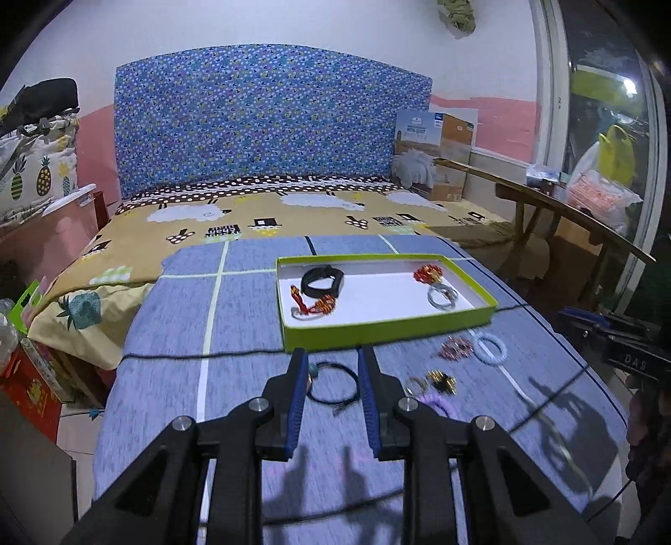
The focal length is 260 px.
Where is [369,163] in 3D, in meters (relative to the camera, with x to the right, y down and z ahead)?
(0.238, -0.795, 1.501)

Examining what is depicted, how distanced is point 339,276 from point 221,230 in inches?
19.97

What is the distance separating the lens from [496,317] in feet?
1.065

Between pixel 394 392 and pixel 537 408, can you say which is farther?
pixel 537 408

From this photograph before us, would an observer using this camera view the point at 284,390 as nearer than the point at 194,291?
Yes

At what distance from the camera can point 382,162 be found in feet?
4.988

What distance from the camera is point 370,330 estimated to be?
0.842ft

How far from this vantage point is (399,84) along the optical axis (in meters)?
1.240

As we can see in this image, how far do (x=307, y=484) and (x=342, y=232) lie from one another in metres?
0.678

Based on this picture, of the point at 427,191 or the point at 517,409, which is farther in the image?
the point at 427,191

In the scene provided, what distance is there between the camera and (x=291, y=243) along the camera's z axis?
0.475 m

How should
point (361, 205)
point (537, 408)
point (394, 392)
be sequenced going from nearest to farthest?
point (394, 392) → point (537, 408) → point (361, 205)

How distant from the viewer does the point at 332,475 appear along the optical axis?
5.84 inches

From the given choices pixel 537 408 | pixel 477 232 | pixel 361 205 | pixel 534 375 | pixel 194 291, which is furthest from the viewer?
pixel 361 205

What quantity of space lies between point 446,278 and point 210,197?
1049 mm

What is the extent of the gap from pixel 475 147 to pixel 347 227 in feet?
3.927

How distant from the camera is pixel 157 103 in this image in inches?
33.47

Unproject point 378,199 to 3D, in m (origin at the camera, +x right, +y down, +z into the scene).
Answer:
(0.228, -0.431, 1.186)

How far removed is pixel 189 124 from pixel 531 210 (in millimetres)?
1682

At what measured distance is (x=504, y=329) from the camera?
0.302m

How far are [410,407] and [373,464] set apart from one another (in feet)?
0.406

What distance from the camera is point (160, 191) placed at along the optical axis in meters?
1.094

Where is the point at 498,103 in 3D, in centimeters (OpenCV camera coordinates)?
(100.1, -110.9, 100.3)
